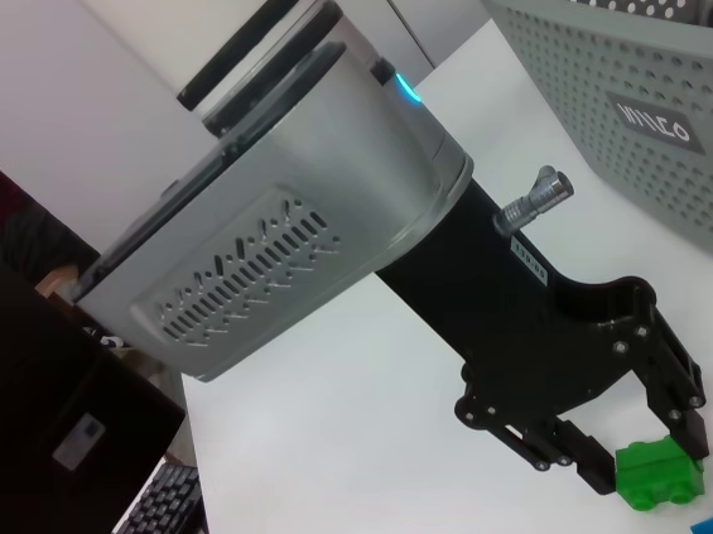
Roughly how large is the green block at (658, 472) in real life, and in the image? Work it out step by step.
Real span ~ 3.2 cm
Edge pixels: (618, 480), (701, 465)
Span in the image = sqrt((701 - 618)**2 + (480 - 465)**2) = 84 px
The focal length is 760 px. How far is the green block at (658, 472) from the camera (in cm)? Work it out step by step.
Depth = focal length * real span / span in the image = 760 * 3.2 / 84 = 29.0 cm
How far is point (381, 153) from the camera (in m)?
0.179
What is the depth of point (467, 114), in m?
0.630
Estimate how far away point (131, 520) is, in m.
0.884
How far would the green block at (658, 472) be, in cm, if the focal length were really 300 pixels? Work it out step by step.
Depth = focal length * real span / span in the image = 300 * 3.2 / 84 = 11.4 cm
